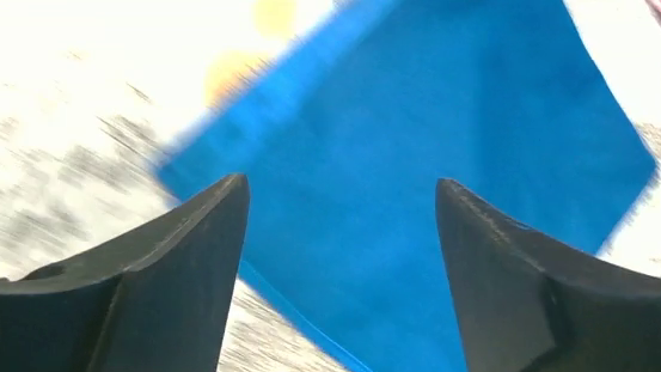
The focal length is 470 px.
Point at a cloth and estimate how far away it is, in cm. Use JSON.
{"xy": [456, 72], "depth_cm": 27.6}
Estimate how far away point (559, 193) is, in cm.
31.0
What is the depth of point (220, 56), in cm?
23.3
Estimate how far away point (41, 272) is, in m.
0.08
